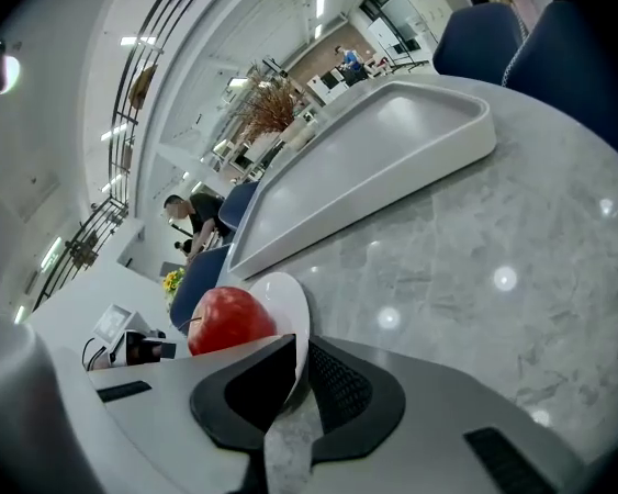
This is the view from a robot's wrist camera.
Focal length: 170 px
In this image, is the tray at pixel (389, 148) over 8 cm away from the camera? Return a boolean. true
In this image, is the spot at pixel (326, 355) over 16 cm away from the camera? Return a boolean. false
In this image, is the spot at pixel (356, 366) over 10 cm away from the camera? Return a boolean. false
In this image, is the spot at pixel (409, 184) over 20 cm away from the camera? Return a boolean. false
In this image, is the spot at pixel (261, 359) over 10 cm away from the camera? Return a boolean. false
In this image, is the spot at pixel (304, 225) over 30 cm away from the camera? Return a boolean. false
